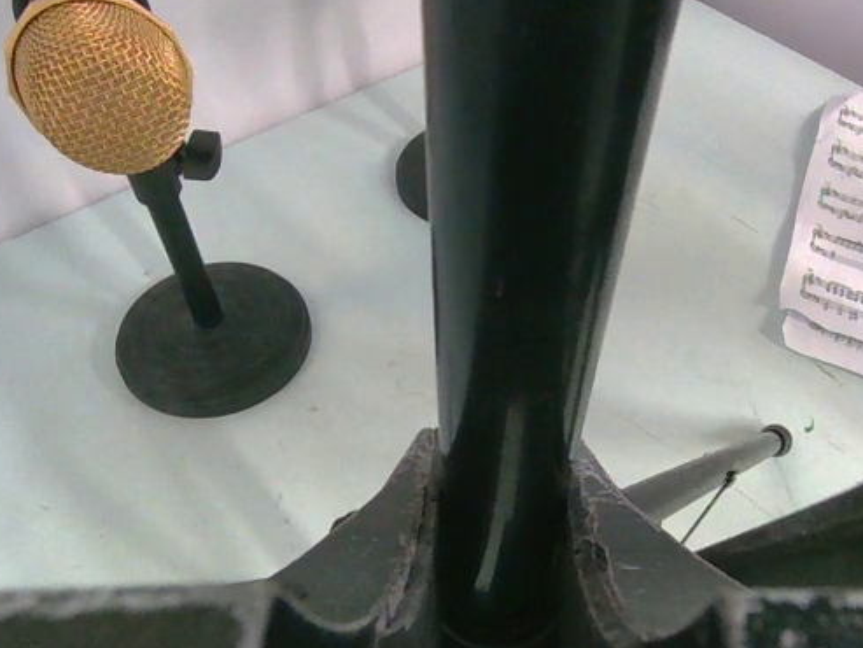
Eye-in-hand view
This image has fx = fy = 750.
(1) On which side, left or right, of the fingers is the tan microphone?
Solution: left
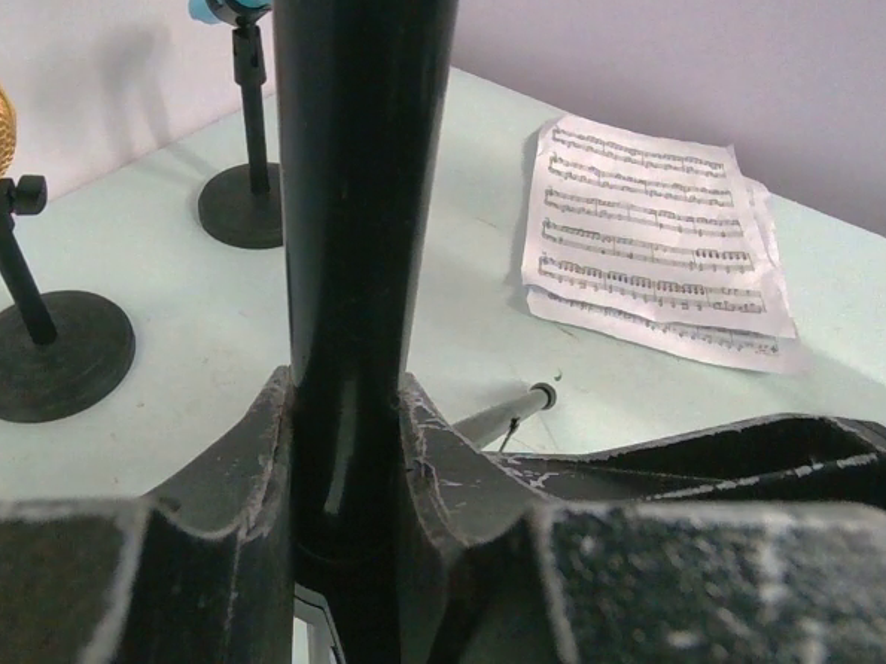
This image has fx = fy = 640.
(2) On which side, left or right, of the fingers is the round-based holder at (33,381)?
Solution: left
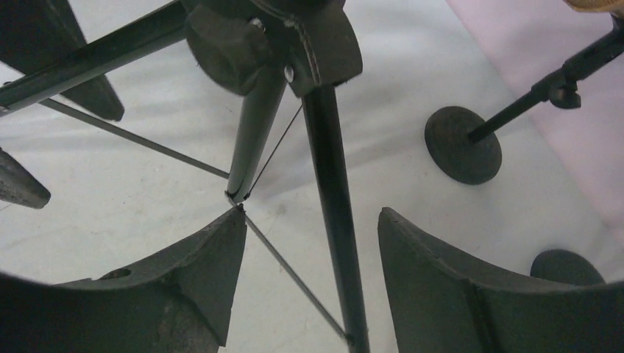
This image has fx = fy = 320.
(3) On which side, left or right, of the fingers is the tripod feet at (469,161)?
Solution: right
